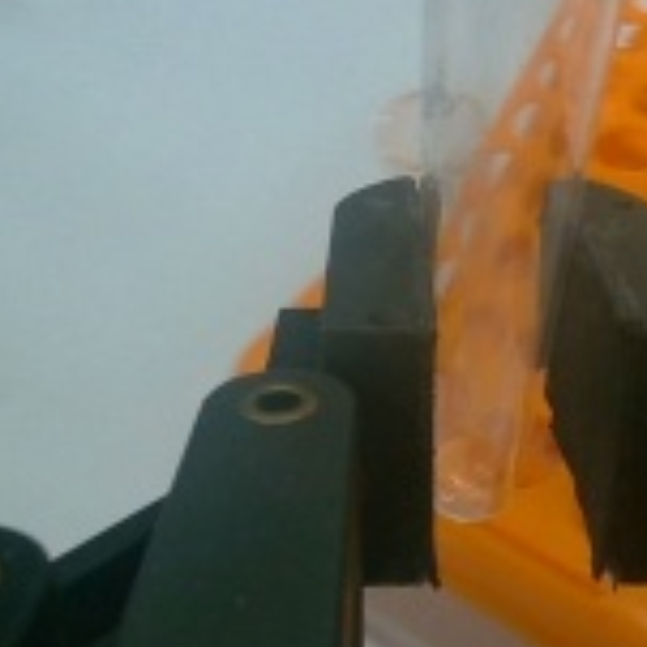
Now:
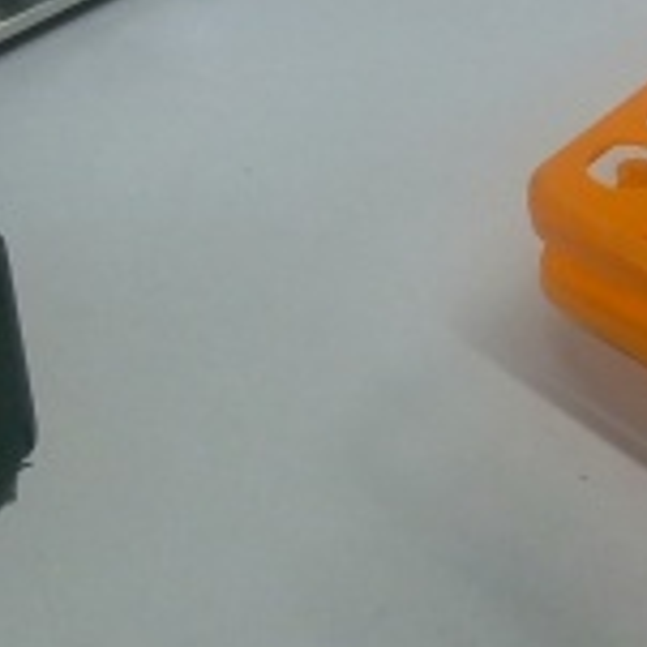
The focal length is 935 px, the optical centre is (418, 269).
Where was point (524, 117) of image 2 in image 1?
[267, 233]
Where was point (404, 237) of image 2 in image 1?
[138, 394]
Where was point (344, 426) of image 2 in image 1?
hidden
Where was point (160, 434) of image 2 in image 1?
out of view
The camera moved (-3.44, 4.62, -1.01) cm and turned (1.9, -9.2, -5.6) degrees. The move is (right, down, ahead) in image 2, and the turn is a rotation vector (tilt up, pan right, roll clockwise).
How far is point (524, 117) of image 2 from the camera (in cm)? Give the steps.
Match in image 1: (267, 233)
Lens distortion: small
Corrected for the turn = (267, 233) rotated by (-1.9, 9.2, 5.6) degrees = (421, 257)
Disparity in y = 257 - 117 = 140 px
Pixels from centre = 257 - 269 = -12 px
Depth = (focal length * move down - pixels from centre * move ahead) / disparity = (935 * 4.62 - (-12) * (-1.01)) / 140 = (4319.7 - 12.12) / 140 = 4307.58 / 140 = 30.8 cm
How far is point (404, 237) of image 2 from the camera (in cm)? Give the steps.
Match in image 1: (138, 394)
Lens distortion: small
Corrected for the turn = (138, 394) rotated by (-1.9, 9.2, 5.6) degrees = (282, 401)
Disparity in y = 401 - 237 = 164 px
Pixels from centre = 401 - 269 = 132 px
Depth = (focal length * move down - pixels from centre * move ahead) / disparity = (935 * 4.62 - 132 * (-1.01)) / 164 = (4319.7 - (-133.32)) / 164 = 4453.02 / 164 = 27.2 cm
